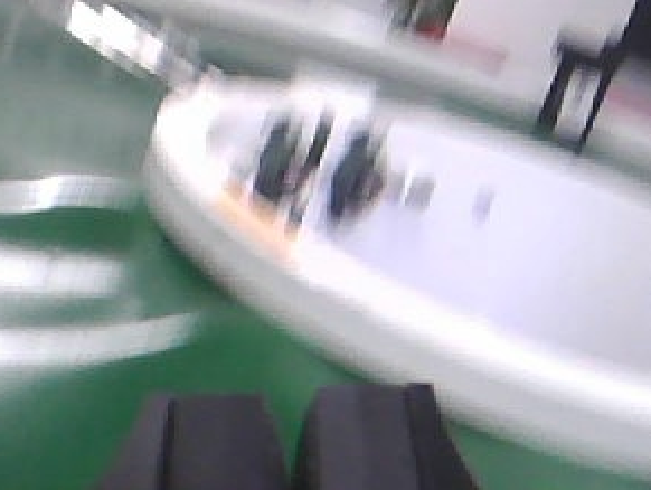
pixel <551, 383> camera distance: 0.601 meters
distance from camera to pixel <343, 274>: 0.639 meters
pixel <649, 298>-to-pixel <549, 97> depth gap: 0.451 meters
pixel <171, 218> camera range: 0.708 meters
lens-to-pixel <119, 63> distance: 1.074 meters
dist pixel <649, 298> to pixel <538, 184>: 0.158 meters
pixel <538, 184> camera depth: 1.143 meters
